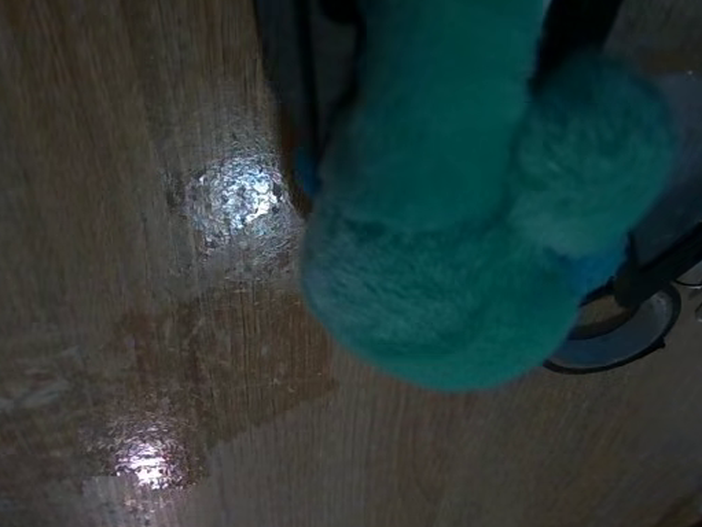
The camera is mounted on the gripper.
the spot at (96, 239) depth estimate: 14cm.
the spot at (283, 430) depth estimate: 21cm.
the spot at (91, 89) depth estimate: 11cm.
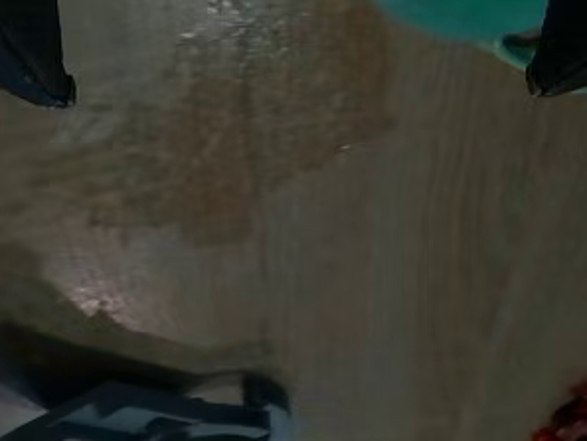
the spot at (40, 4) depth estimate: 10cm.
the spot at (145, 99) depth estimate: 23cm.
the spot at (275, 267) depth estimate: 31cm.
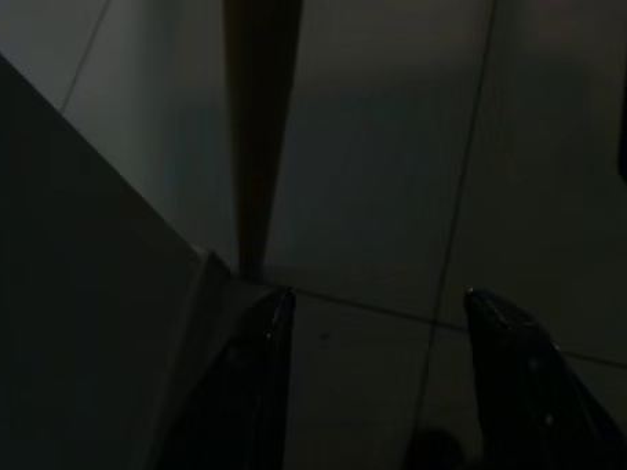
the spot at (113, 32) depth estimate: 85cm.
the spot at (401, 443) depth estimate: 62cm.
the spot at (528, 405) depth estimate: 8cm.
